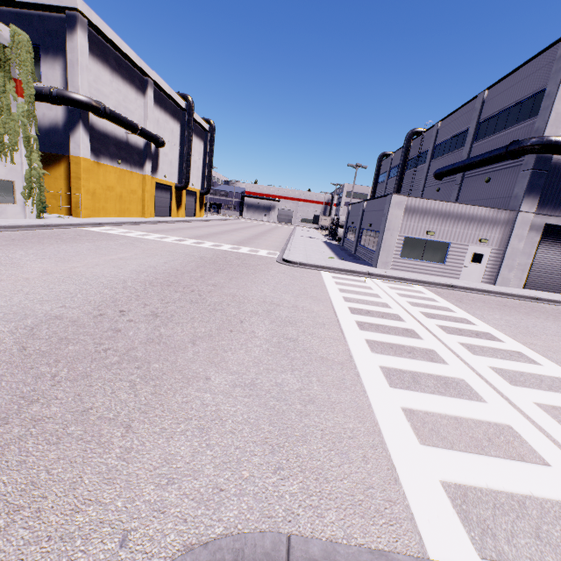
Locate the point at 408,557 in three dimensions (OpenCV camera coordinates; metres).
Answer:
(1.17, 2.54, 2.57)

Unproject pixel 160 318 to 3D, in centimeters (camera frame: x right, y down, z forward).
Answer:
(-301, 96, 707)

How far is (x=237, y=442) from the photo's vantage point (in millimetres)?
3666

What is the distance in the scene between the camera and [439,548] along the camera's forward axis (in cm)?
275

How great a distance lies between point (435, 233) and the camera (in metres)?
18.6

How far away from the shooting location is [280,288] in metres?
11.5

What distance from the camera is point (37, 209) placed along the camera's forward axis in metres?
19.6

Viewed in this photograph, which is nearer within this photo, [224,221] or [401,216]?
[401,216]

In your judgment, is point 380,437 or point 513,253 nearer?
point 380,437

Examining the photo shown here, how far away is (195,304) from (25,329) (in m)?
3.75

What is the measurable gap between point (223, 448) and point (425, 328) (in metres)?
7.85

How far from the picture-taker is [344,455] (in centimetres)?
370

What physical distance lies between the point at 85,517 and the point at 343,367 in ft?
15.0

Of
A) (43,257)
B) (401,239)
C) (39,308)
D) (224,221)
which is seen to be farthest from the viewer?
(224,221)

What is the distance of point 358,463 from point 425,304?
33.6 ft

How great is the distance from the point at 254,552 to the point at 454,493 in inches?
98.5

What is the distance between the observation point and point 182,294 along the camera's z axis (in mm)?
9148

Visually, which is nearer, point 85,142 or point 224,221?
point 85,142

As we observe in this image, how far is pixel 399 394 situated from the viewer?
5230 millimetres

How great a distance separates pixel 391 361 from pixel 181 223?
117 feet

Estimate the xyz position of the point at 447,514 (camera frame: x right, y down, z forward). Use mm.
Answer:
(1849, 2586, 3105)

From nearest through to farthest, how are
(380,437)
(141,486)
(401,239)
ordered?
(141,486) → (380,437) → (401,239)

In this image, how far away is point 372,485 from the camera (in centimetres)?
332
